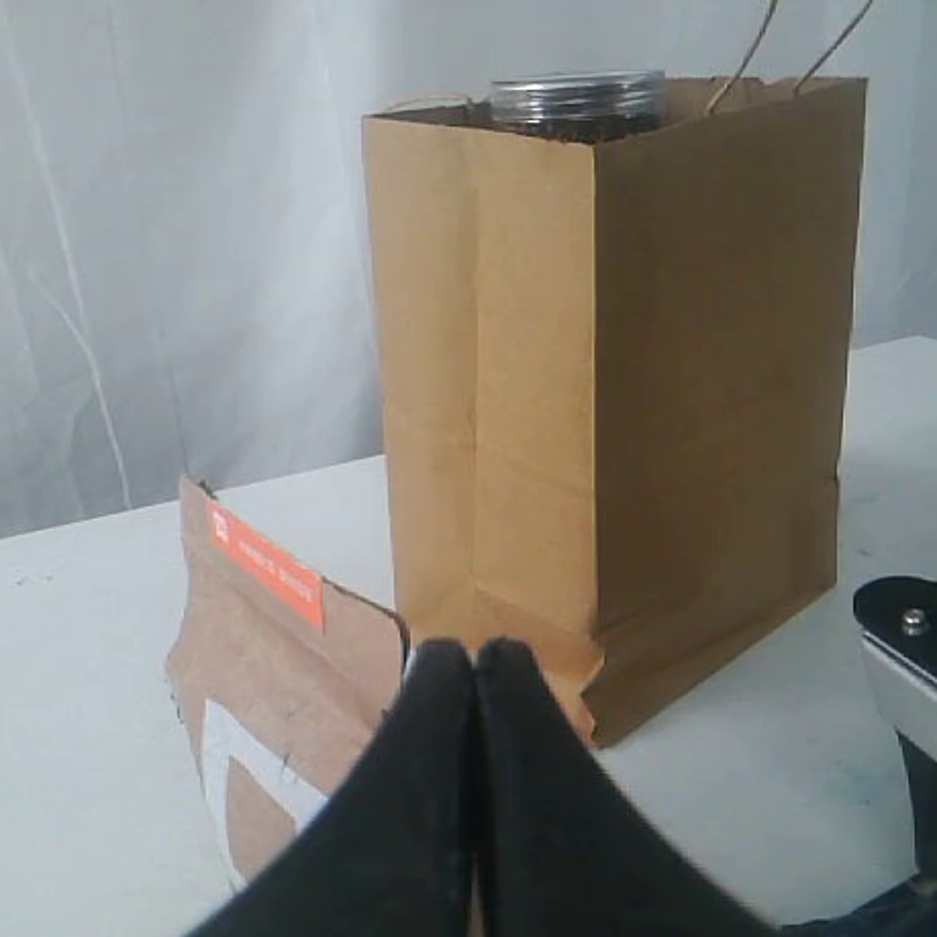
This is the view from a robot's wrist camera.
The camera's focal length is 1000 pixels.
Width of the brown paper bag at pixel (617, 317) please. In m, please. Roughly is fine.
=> 0.23
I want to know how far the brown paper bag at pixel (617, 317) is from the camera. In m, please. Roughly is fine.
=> 0.36
